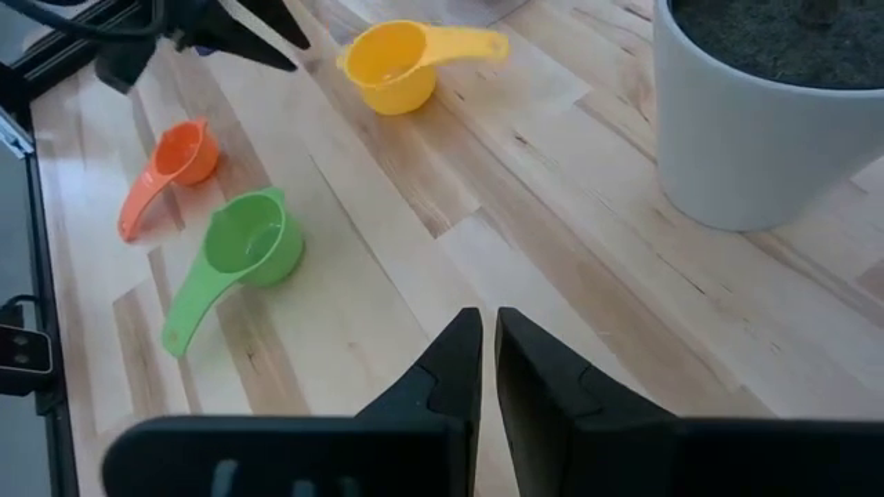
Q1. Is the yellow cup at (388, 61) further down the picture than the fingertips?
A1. no

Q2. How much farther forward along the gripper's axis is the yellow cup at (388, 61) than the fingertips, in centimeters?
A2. 34.7 centimeters

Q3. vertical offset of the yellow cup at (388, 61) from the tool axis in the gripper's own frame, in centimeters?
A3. up: 7.3 centimeters

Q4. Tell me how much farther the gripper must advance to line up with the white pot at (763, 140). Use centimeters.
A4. 10.3 centimeters

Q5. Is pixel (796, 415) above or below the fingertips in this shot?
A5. below

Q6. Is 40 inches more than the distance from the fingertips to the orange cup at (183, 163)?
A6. yes

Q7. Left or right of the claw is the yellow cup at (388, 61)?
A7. left

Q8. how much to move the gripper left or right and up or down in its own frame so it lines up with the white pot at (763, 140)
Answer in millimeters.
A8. right: 126 millimeters, up: 32 millimeters

